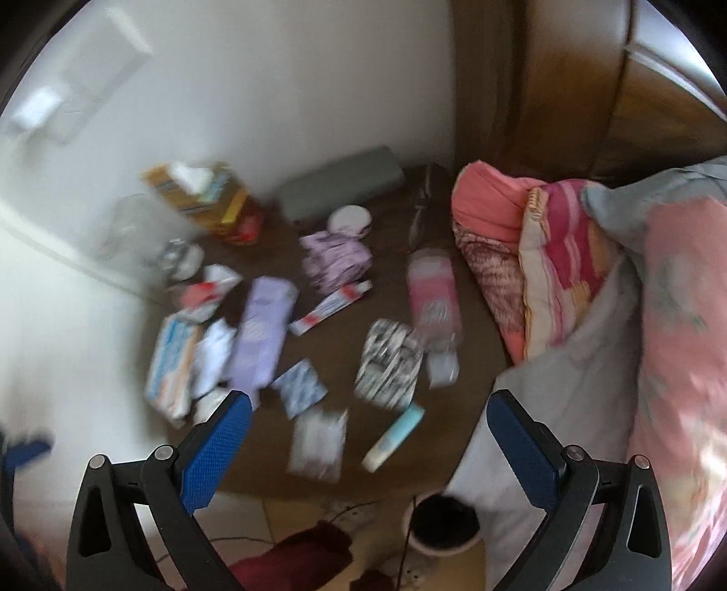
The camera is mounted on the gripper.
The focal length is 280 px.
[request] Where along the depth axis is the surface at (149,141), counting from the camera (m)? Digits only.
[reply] 0.232
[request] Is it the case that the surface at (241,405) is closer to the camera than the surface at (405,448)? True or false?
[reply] True.
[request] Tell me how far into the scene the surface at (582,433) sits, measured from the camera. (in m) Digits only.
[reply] 0.208
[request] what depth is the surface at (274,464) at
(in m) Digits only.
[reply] 0.273
